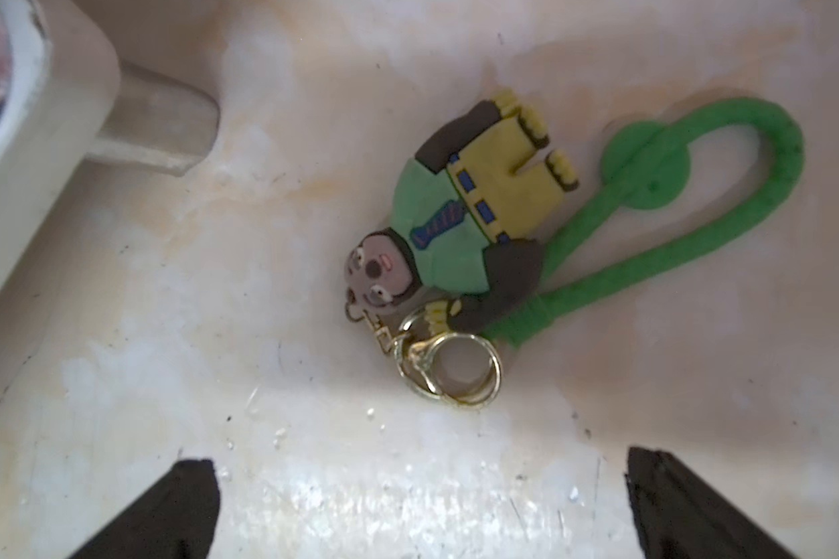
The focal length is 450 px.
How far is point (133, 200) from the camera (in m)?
0.149
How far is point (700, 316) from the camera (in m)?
0.122
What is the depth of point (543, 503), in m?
0.130
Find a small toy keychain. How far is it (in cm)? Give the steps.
Location: (457, 247)
Endpoints: (491, 98), (618, 291)
Span in pixels = √((618 − 491)² + (291 − 98)²) = 231 px
Real span ≈ 5.9 cm
Depth = focal length × real span ÷ span in pixels = 450 × 5.9 ÷ 231 = 11.5 cm
